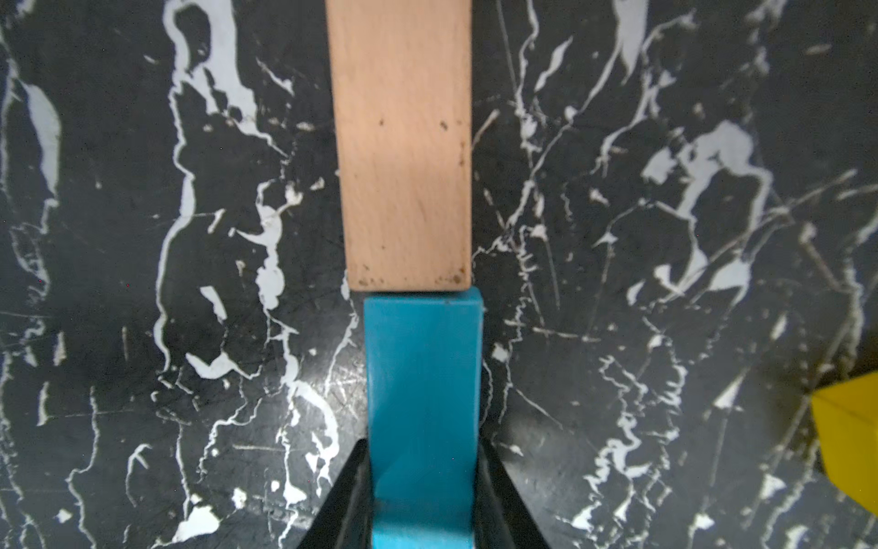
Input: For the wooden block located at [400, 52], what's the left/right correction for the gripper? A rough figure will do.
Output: Left 6 mm.
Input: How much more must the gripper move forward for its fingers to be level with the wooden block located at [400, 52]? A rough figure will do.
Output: 12 mm.
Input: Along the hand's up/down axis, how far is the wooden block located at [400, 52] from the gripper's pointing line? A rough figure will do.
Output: Up 98 mm.
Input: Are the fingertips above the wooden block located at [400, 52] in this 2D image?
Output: No.
